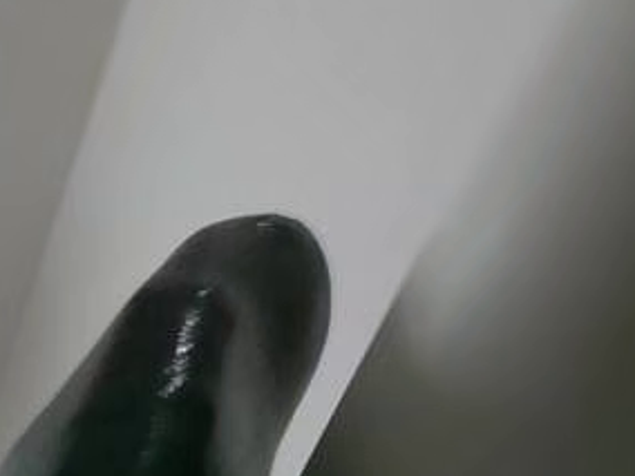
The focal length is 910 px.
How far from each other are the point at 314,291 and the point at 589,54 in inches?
1.40

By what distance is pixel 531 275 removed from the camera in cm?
6.1

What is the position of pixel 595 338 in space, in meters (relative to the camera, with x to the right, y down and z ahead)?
(0.018, 0.007, 0.059)

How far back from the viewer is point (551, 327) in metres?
0.06

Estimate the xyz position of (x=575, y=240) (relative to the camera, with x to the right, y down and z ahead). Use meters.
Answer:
(0.017, 0.000, 0.059)

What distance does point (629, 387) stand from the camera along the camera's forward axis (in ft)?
0.20

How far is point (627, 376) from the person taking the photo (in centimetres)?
6.0

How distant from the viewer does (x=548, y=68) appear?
0.213 feet

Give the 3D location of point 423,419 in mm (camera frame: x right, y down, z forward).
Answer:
(8, 13, 67)

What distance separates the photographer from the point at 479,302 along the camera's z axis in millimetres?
64

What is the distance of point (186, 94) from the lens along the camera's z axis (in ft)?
2.69

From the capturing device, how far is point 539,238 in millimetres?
61

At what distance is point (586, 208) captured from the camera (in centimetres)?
5.8
